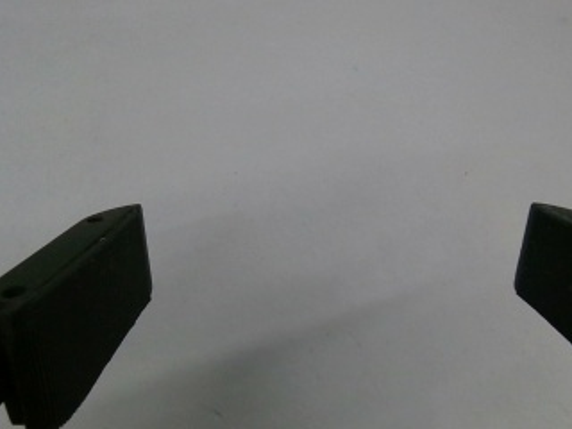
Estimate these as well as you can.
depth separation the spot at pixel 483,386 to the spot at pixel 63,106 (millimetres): 38
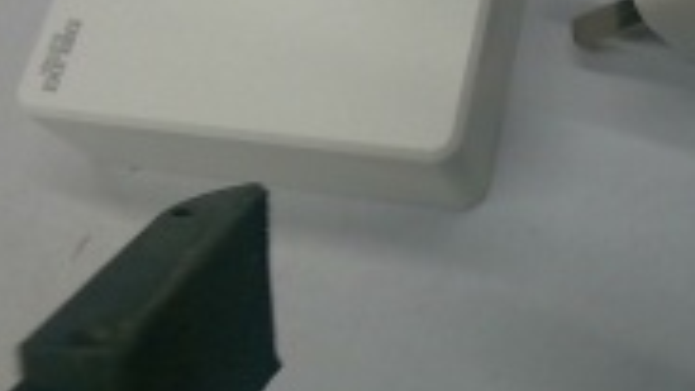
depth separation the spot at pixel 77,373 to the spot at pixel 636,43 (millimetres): 88
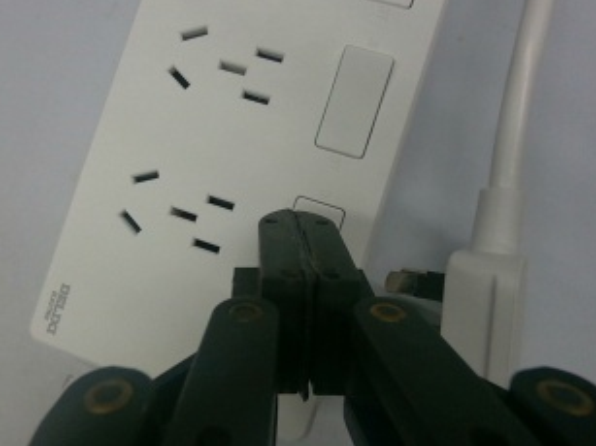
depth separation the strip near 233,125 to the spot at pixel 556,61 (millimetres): 24
